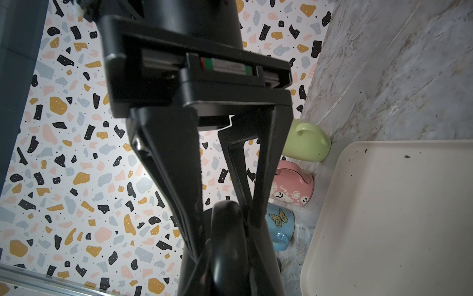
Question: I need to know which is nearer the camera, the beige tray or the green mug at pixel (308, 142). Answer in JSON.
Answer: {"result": "beige tray"}

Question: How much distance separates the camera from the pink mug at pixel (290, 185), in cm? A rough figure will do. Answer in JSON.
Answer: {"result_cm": 36}

